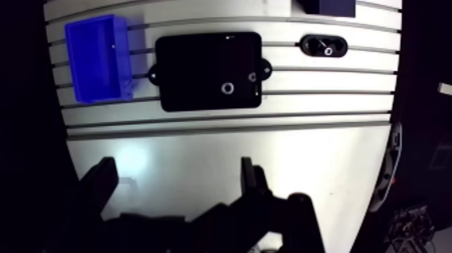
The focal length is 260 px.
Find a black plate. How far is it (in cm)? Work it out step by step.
Pixel: (209, 62)
Opposite edges: (156, 74), (262, 69)
Span in the image = sqrt((262 - 156)^2 + (74 - 69)^2) = 106 px
Real span ≈ 20.4 cm
Depth = focal length * real span / span in the image = 260 * 20.4 / 106 = 50.0 cm
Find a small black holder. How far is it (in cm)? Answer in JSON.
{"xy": [321, 46], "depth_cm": 45.0}
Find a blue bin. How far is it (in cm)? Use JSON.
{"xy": [96, 35], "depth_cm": 45.1}
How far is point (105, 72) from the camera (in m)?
0.485
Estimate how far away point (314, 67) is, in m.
0.500
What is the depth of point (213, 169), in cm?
58.3
